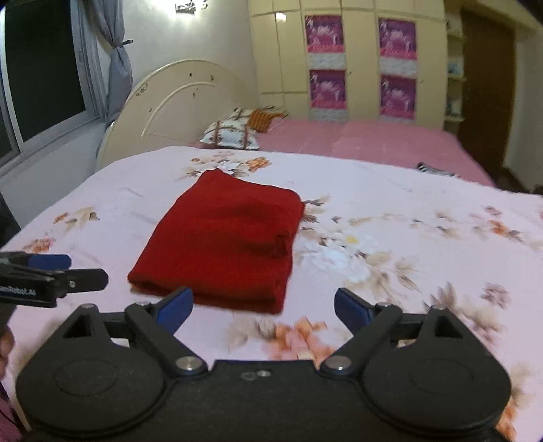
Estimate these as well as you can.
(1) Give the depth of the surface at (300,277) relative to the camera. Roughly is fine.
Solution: 0.34 m.
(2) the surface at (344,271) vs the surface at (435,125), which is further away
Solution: The surface at (435,125).
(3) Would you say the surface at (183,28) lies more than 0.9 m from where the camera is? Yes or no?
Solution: Yes.
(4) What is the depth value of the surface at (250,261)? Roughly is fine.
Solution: 0.32 m.
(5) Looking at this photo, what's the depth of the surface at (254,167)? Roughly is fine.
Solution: 0.65 m.
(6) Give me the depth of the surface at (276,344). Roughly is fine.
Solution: 0.27 m.
